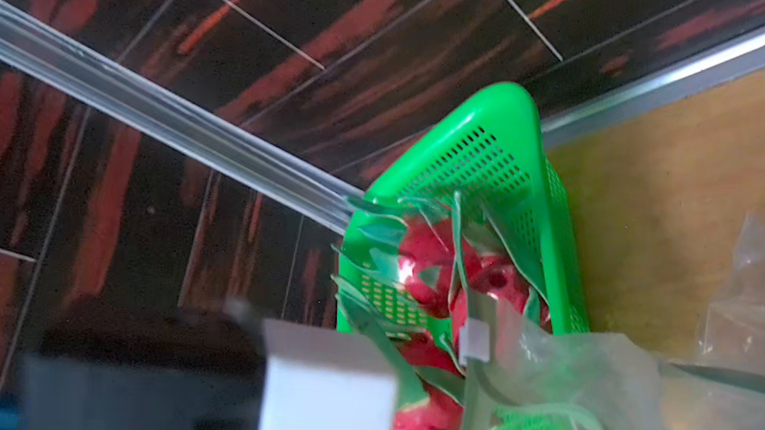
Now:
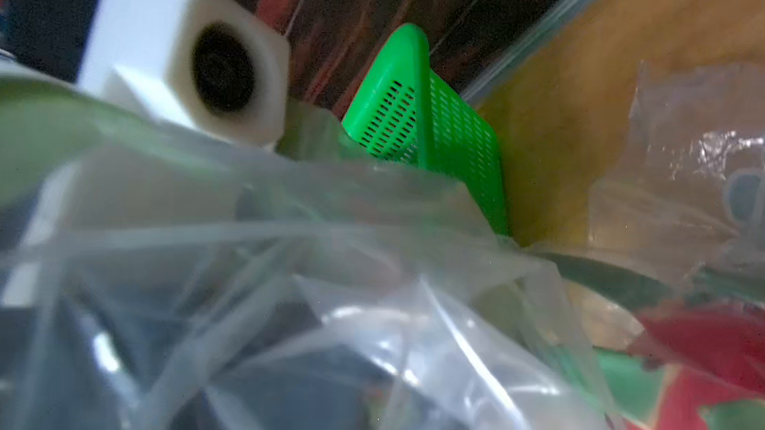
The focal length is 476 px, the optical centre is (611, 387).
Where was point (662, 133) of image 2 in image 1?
[757, 237]
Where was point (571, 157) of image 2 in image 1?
[655, 234]
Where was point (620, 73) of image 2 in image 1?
[712, 174]
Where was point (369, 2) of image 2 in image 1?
[454, 49]
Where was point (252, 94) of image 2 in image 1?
moved
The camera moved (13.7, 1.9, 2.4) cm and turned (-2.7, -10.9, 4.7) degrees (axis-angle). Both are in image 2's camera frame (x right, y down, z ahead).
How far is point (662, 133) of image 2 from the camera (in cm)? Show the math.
Same point in image 1: (757, 237)
Lens distortion: small, but non-square pixels can throw off triangulation
Estimated depth ~ 31.2 cm
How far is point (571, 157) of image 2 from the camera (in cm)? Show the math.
Same point in image 1: (655, 234)
Lens distortion: small, but non-square pixels can throw off triangulation
Estimated depth ~ 37.5 cm
